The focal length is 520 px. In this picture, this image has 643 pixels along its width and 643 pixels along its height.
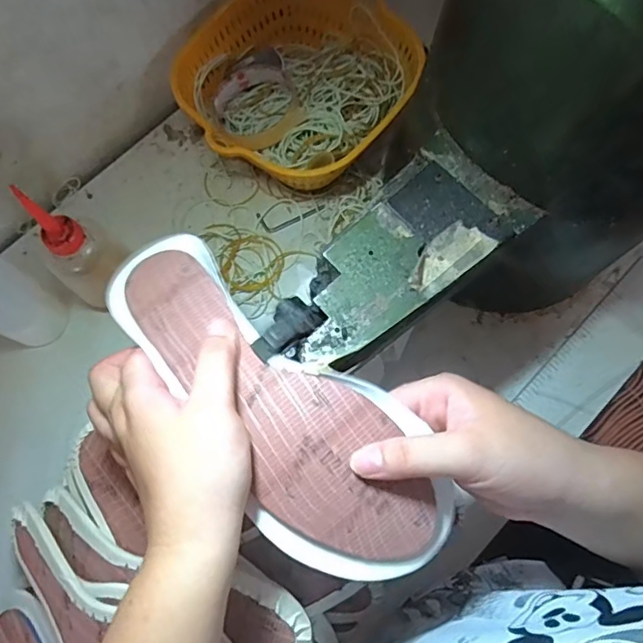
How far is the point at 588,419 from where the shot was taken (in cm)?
47.3

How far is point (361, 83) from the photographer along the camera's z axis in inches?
19.27

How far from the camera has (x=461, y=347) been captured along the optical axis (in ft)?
1.62

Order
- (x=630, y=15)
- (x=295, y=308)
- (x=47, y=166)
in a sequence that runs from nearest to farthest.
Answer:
1. (x=630, y=15)
2. (x=295, y=308)
3. (x=47, y=166)

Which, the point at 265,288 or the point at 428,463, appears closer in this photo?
the point at 428,463

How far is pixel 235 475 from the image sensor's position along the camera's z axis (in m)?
0.26

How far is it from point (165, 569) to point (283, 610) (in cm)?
12.3

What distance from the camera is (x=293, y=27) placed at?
0.55 m

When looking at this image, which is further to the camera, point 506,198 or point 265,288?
point 265,288

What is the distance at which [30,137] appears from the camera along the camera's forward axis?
0.46m

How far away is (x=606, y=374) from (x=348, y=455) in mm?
319

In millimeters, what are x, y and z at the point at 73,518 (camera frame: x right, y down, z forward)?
(-184, 146, 385)

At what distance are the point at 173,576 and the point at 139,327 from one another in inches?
5.77

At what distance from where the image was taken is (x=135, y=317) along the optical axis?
1.057ft

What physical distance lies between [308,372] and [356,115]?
0.974 ft

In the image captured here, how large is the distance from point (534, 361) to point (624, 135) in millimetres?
270

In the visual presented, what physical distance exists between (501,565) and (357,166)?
39.1cm

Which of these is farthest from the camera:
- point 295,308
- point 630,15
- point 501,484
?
point 295,308

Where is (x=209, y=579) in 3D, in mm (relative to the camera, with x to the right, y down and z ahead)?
(-52, 121, 243)

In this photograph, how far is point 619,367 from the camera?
484mm

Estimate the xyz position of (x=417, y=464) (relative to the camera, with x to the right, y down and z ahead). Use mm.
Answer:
(49, 73, 266)

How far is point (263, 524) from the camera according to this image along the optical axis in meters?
0.29
